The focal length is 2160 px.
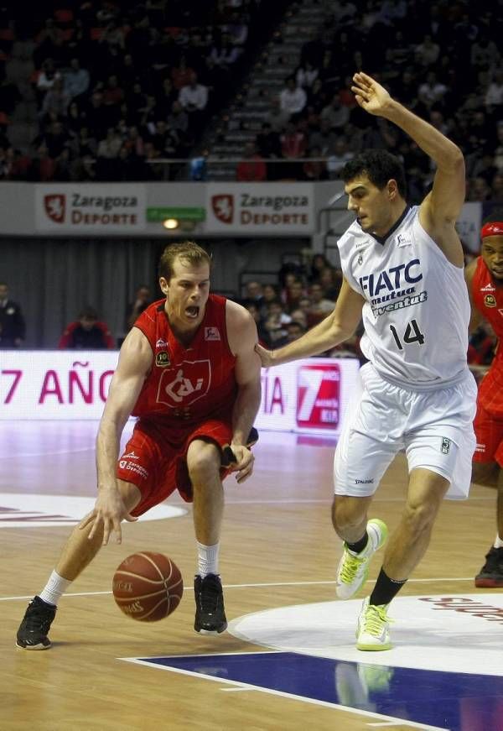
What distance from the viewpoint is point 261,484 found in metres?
20.1

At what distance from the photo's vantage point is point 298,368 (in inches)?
1096

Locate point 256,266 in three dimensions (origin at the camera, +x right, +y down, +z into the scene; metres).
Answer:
(0.10, -1.75, 38.11)

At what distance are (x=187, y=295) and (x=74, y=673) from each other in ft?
6.13

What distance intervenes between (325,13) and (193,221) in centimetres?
644

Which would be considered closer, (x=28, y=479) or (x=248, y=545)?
(x=248, y=545)

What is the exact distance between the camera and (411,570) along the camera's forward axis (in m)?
9.23

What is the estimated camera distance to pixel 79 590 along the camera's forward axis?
11.4 m

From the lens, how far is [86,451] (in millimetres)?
24100

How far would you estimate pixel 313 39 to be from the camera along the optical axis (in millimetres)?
39618

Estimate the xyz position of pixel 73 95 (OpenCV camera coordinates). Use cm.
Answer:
(-328, -496, 3962)

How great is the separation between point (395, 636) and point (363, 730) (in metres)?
2.69

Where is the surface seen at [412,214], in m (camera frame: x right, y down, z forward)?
(0.70, -0.65, 9.34)

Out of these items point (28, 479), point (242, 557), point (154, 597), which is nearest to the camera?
point (154, 597)

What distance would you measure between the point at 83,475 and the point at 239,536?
612cm

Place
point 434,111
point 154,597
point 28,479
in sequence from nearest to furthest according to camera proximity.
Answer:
point 154,597
point 28,479
point 434,111

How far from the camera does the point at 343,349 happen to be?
28554 mm

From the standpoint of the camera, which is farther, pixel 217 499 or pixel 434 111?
pixel 434 111

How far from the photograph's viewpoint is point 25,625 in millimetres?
9104

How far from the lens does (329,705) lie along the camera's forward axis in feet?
24.6

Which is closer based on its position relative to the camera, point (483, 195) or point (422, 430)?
point (422, 430)

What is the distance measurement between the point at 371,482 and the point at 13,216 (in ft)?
93.5

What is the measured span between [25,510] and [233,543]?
289 cm
